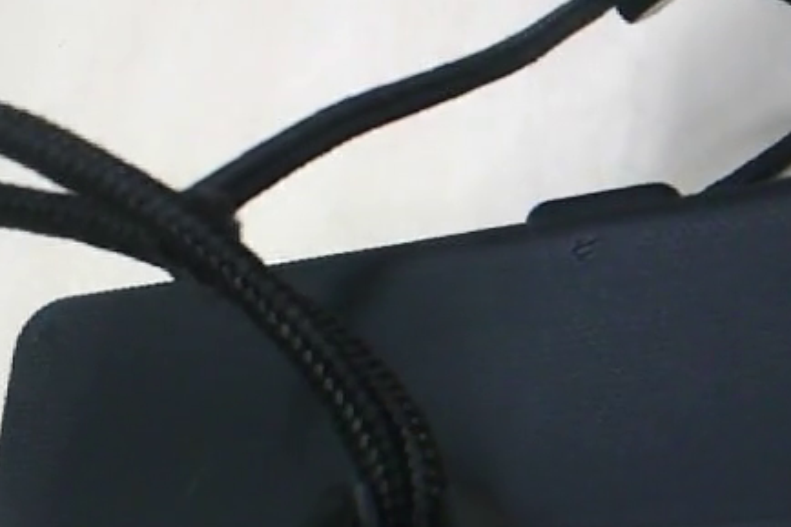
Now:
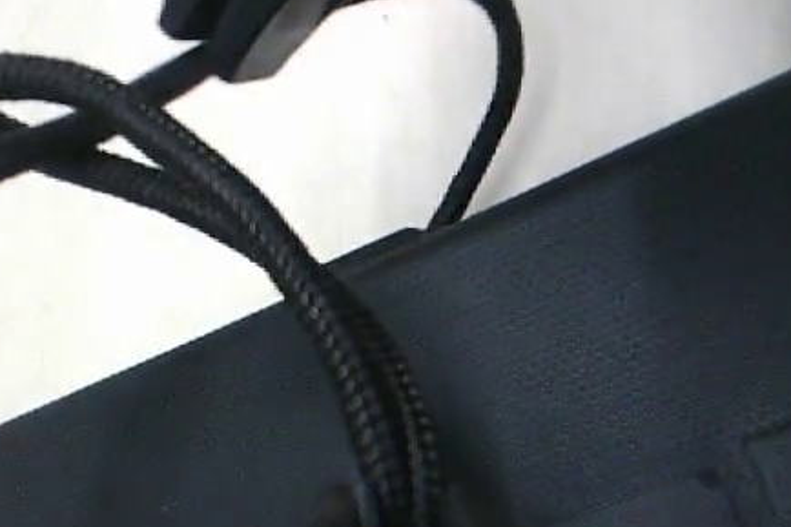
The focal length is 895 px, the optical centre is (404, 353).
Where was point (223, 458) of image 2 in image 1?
[427, 366]
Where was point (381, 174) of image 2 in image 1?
[599, 124]
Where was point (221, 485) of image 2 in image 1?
[420, 392]
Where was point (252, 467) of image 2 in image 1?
[457, 382]
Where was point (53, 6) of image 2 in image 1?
out of view
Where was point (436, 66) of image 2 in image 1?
[683, 26]
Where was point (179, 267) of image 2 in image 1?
[364, 168]
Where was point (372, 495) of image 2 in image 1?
on the gripper
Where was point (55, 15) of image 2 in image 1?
out of view
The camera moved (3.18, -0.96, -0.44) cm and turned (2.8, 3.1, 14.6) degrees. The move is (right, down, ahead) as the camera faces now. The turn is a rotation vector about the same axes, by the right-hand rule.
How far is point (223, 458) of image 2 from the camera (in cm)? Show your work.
Match in image 1: (427, 366)
Lens distortion: small
Corrected for the turn = (427, 366) rotated by (-2.8, -3.1, -14.6) degrees = (387, 409)
Shift in x = 387 - 223 = 164 px
Pixels from centre = 387 - 404 = -17 px
Depth = (focal length · move right - pixels from centre · move ahead) / shift = (895 · 3.18 - (-17) · (-0.44)) / 164 = (2846.1 - 7.48) / 164 = 2838.62 / 164 = 17.3 cm
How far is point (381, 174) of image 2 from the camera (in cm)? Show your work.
Match in image 1: (599, 124)
Lens distortion: small
Corrected for the turn = (599, 124) rotated by (-2.8, -3.1, -14.6) degrees = (490, 137)
Shift in x = 490 - 381 = 109 px
Pixels from centre = 490 - 404 = 86 px
Depth = (focal length · move right - pixels from centre · move ahead) / shift = (895 · 3.18 - 86 · (-0.44)) / 109 = (2846.1 - (-37.84)) / 109 = 2883.94 / 109 = 26.5 cm
